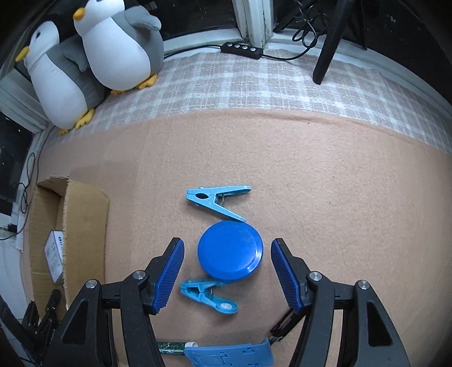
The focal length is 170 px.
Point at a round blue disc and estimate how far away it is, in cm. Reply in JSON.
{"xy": [229, 247], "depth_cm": 12.4}
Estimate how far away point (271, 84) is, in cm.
17.9
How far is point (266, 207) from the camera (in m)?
0.146
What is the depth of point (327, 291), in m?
0.060
